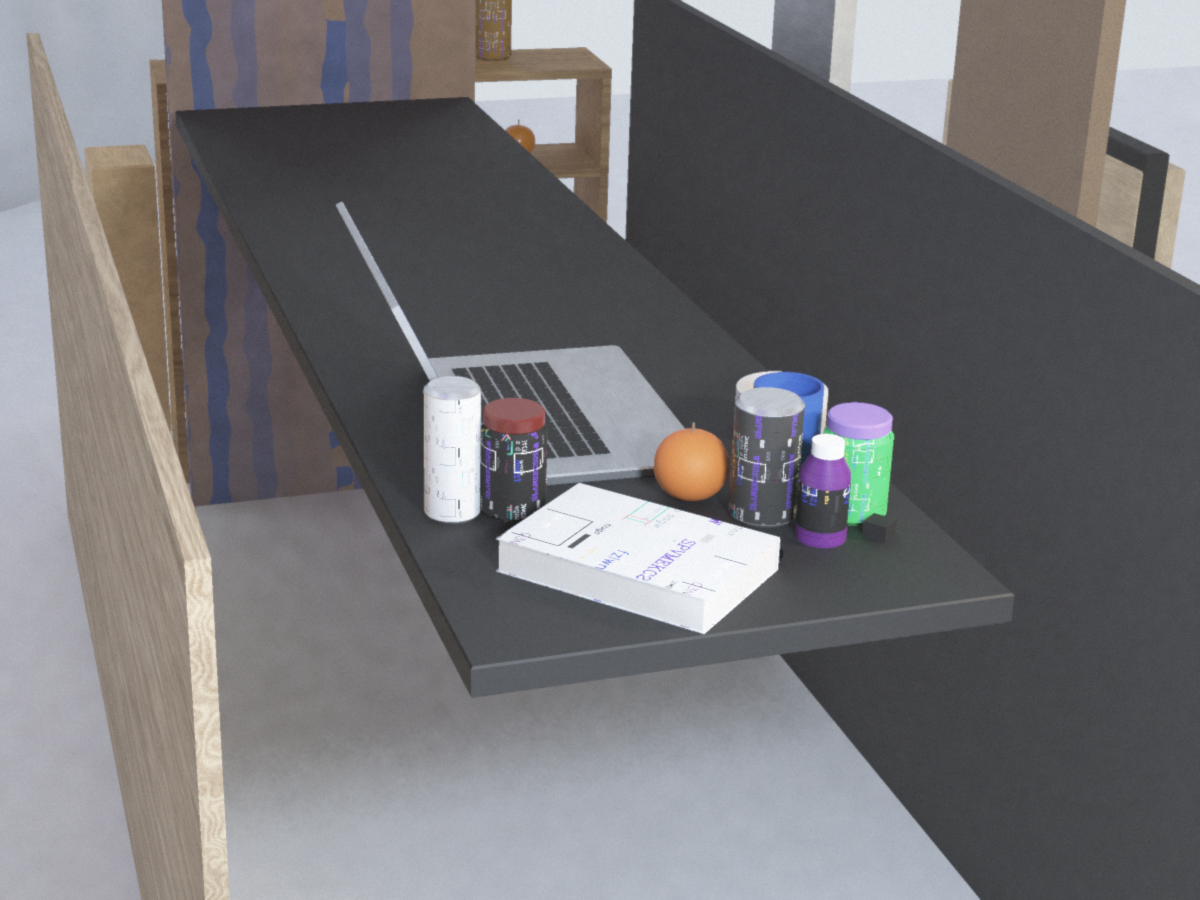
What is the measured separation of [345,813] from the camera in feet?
8.92

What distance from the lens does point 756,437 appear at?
186.0 centimetres

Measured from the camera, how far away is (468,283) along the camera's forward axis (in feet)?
8.32

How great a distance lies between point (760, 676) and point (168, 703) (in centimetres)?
145.7

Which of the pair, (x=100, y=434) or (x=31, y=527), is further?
(x=31, y=527)

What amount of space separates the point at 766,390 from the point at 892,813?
1.06m

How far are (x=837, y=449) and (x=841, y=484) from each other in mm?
33

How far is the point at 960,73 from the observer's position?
3.78m

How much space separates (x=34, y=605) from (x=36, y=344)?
48.48 inches

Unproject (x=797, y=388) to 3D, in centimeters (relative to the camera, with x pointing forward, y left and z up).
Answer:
(197.6, -19.7, 6.1)

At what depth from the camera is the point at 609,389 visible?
2184 mm

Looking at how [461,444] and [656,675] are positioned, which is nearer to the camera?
[461,444]

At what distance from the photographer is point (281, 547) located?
3457 mm

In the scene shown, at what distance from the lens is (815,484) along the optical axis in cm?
184.1

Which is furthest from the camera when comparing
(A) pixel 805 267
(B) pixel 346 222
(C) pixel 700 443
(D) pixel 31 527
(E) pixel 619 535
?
(D) pixel 31 527

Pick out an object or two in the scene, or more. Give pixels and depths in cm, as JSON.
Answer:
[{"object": "laptop", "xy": [574, 392], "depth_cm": 217.2}, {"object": "jar", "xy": [864, 455], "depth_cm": 187.4}]

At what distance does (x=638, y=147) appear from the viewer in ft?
11.68

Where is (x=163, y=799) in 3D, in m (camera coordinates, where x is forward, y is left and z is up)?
(1.973, 0.435, -0.348)
